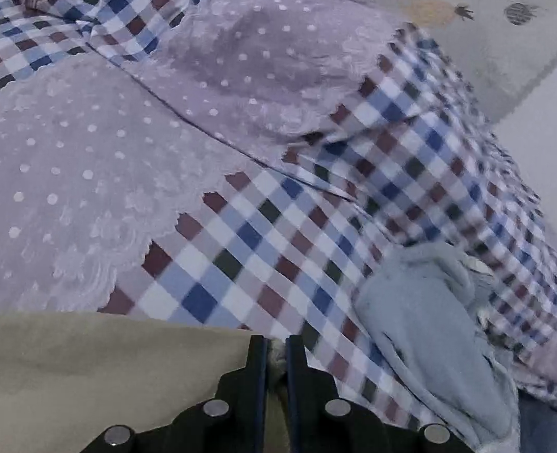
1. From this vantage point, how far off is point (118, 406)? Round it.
0.11 meters
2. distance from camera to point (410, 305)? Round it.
0.38 meters
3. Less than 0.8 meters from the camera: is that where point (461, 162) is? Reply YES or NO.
YES
